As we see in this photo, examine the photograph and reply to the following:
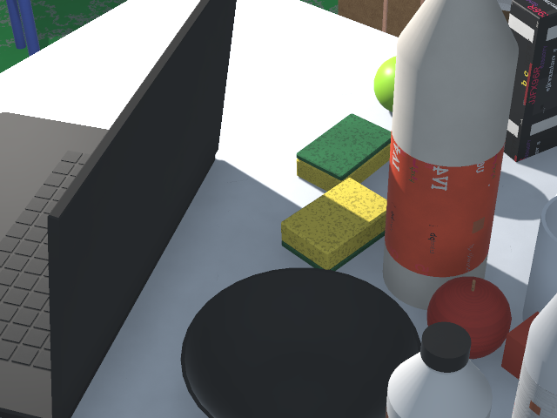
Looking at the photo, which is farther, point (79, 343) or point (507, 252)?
point (507, 252)

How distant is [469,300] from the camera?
0.807m

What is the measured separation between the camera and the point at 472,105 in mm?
745

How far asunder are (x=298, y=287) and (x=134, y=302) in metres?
0.144

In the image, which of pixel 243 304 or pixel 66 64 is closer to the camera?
pixel 243 304

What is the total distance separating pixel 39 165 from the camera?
1.024m

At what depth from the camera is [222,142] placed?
3.499 feet

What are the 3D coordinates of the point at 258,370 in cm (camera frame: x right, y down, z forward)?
(-1.6, 12.8, 83.1)

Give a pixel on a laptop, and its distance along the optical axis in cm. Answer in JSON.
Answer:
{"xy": [100, 215], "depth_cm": 71.9}

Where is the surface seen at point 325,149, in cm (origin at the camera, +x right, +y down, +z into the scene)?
(4.6, -5.7, 100.7)

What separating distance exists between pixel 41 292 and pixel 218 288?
151mm

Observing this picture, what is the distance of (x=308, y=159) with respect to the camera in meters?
0.996

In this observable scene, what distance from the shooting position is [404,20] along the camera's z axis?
8.571 ft

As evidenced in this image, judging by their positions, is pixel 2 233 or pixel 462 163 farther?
pixel 2 233

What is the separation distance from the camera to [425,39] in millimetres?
736

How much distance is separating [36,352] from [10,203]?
0.640 feet

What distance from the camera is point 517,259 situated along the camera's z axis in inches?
36.50

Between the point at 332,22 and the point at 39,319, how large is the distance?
1.820 ft
